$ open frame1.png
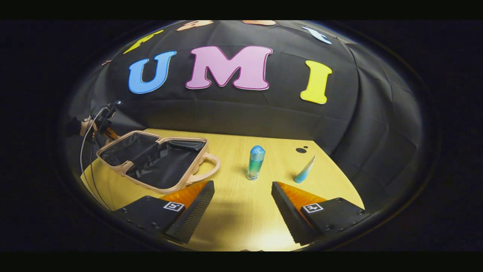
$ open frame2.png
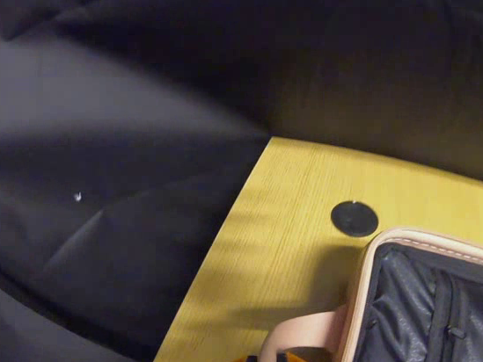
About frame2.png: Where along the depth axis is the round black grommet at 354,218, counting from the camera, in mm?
I'd say 263 mm.

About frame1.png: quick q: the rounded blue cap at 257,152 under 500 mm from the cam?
Yes

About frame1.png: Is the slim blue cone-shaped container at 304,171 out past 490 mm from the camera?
No

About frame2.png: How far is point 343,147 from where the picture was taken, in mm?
Looks like 343 mm.

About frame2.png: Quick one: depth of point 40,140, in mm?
Somewhere near 258 mm.

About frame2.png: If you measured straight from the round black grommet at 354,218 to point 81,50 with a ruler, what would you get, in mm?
Somewhere around 345 mm.

